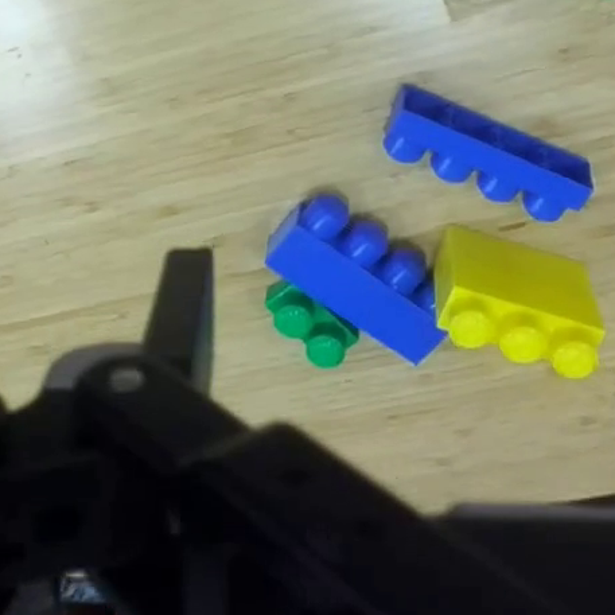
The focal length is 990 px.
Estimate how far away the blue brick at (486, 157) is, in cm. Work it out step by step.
Actual span ~ 13.1 cm
Edge pixels: (391, 117), (588, 200)
Span in pixels = sqrt((588 - 391)**2 + (200 - 117)**2) = 214 px
Distance = focal length * actual span / span in pixels = 990 * 13.1 / 214 = 60.6 cm
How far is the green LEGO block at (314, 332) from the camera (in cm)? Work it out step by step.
Actual span ~ 6.5 cm
Edge pixels: (265, 297), (345, 354)
Span in pixels = sqrt((345 - 265)**2 + (354 - 297)**2) = 98 px
Distance = focal length * actual span / span in pixels = 990 * 6.5 / 98 = 65.7 cm
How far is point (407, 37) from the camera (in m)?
0.60
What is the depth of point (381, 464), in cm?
75.1
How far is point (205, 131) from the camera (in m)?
0.63
